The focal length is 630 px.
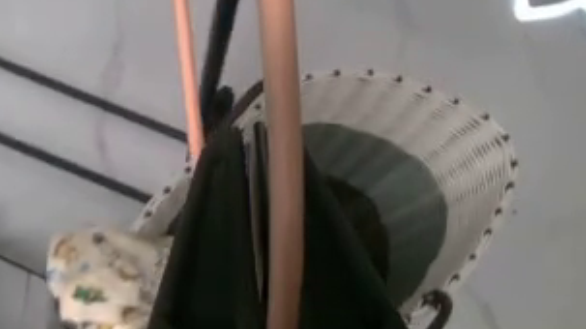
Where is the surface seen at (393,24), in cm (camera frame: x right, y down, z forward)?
(21.2, -30.6, 141.0)

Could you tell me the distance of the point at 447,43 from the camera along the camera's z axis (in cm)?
142.3

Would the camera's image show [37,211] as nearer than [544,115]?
Yes

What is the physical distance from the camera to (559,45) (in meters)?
1.474

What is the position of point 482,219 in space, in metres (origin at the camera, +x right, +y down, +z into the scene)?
(0.230, 0.068, 0.817)

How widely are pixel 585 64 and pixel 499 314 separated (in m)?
0.610

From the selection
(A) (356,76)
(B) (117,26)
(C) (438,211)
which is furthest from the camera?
(B) (117,26)

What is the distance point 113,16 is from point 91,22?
0.046 metres

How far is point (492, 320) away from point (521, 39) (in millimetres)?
628

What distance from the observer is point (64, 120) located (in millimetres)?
1166

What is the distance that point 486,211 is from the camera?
82.2cm

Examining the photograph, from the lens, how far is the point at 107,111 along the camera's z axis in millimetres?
1190

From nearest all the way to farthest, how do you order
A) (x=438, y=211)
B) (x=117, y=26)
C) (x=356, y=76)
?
(x=356, y=76), (x=438, y=211), (x=117, y=26)

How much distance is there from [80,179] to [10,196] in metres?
0.132

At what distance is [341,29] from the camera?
138.0cm

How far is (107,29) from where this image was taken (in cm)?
125.4

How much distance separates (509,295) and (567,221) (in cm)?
20.7

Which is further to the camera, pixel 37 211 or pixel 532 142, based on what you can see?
pixel 532 142

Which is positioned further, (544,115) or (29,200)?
(544,115)

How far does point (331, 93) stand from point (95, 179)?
53.5cm

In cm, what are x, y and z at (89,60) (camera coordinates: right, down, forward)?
(-41.3, -21.1, 122.3)

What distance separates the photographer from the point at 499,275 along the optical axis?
4.109 feet

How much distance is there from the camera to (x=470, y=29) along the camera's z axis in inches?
56.89
